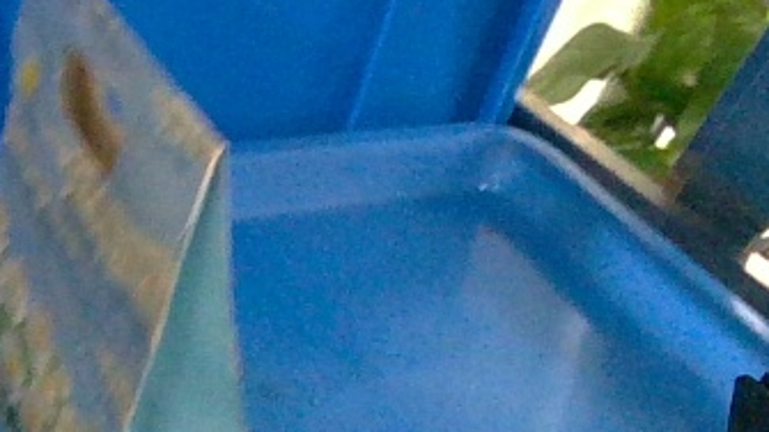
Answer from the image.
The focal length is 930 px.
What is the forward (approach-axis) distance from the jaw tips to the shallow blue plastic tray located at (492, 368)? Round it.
The forward distance from the fingertips along the approach axis to the shallow blue plastic tray located at (492, 368) is 24 cm.
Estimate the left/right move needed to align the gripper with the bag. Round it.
The side-to-side move that centers the gripper on the bag is 5 cm to the left.
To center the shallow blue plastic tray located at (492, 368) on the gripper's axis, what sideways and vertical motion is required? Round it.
The sideways and vertical offset from the gripper's axis to the shallow blue plastic tray located at (492, 368) is 8 cm to the right and 19 cm down.
